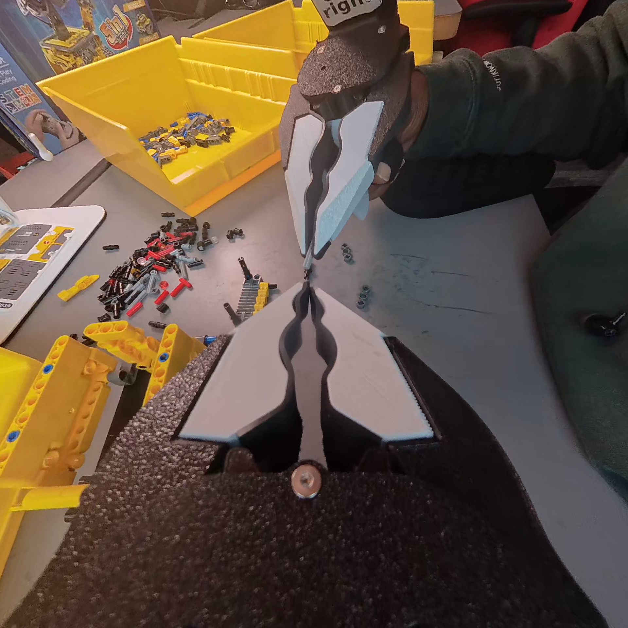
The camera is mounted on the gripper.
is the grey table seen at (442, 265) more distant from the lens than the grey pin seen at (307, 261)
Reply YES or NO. YES
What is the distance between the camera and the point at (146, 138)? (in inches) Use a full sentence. Looking through the camera, the point at (146, 138) is about 17.5 inches away.
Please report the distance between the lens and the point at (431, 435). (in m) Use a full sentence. The z-distance from the camera to the point at (431, 435) is 0.065 meters.
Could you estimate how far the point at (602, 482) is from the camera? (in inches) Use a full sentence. From the lens, the point at (602, 482) is about 5.7 inches away.
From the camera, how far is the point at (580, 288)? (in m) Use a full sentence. The camera sees the point at (580, 288) at a depth of 0.176 meters.
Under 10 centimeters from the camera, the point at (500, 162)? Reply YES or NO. NO
